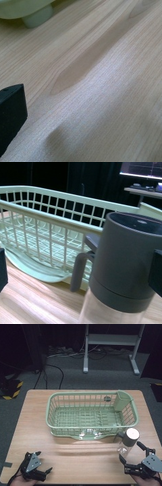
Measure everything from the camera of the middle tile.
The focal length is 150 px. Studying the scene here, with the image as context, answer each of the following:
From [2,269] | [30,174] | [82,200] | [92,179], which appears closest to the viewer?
[2,269]

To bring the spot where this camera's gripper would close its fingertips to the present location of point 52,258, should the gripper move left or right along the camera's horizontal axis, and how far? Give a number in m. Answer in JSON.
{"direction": "left", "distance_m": 0.050}

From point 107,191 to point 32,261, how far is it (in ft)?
6.435

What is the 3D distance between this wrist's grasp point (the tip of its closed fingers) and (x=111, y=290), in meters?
0.043

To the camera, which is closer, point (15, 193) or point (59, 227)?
point (59, 227)

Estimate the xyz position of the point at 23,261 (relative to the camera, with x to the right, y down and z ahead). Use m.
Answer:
(-0.138, 0.045, 0.340)

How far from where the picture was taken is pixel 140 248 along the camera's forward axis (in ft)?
0.324

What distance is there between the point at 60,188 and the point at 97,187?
0.694 meters

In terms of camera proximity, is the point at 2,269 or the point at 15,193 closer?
the point at 2,269

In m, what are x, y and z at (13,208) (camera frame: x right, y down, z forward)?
(-0.121, -0.063, 0.252)

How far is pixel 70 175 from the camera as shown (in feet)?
5.076

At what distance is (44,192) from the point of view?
1.526 feet

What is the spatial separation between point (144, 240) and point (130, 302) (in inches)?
2.10

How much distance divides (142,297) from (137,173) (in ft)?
6.187

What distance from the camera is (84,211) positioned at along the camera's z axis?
6.322 feet

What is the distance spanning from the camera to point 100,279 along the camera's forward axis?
0.126 meters

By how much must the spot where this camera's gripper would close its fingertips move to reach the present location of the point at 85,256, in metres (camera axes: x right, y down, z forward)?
(0.010, 0.009, 0.063)

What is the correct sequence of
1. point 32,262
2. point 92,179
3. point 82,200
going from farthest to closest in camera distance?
point 92,179, point 82,200, point 32,262

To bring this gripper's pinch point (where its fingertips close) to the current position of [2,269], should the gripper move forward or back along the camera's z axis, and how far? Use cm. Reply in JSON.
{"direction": "back", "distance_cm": 2.9}

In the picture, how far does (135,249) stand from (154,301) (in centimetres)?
26.4

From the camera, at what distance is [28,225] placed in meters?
0.484

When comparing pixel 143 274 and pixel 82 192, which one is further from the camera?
pixel 82 192

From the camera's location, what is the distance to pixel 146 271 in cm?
9.8

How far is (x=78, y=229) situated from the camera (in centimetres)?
21.3

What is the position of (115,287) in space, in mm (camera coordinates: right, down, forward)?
(27, 35, 118)

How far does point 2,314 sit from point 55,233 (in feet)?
0.911

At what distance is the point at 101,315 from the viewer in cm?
13.5
